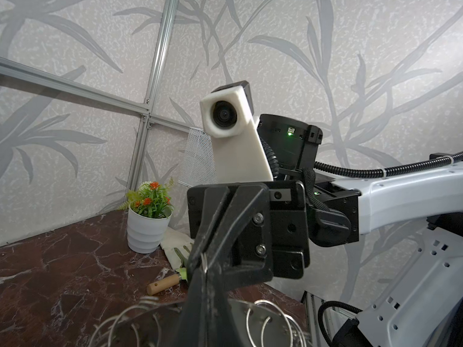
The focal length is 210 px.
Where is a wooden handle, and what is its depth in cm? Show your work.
Location: (163, 284)
Opposite edges: (147, 291), (179, 277)
Size in the image = √((179 − 147)² + (291 − 277)²) = 35 px
Physical size ≈ 8.4 cm
Distance = focal length × physical size ÷ size in the image = 210 × 8.4 ÷ 35 = 50.4 cm
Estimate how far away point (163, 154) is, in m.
0.841
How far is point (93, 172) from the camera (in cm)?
71.3
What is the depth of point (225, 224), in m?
0.125
